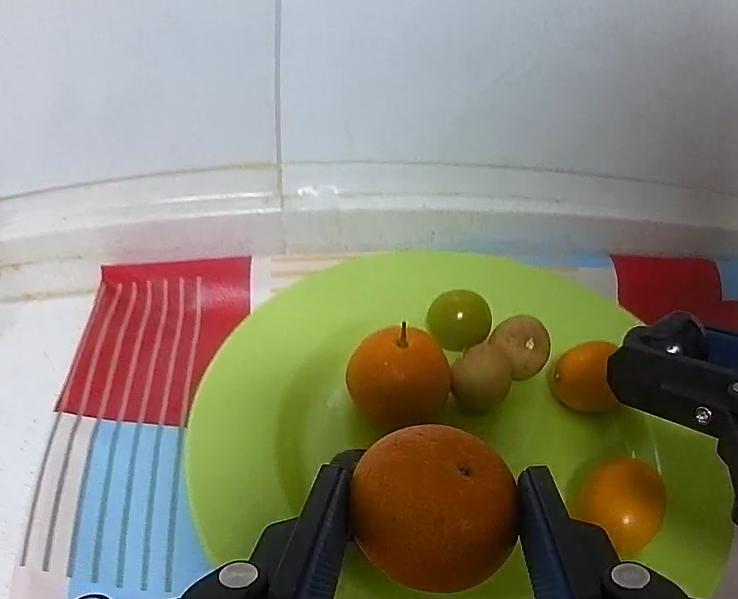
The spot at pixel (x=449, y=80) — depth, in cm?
Roughly 23.9cm.

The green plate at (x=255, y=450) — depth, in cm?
Roughly 18.3cm.

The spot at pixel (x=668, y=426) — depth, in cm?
Roughly 19.3cm.

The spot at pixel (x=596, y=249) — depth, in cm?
Roughly 28.9cm.

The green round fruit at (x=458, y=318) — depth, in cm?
Roughly 22.9cm.

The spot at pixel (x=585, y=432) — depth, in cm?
Roughly 20.2cm.

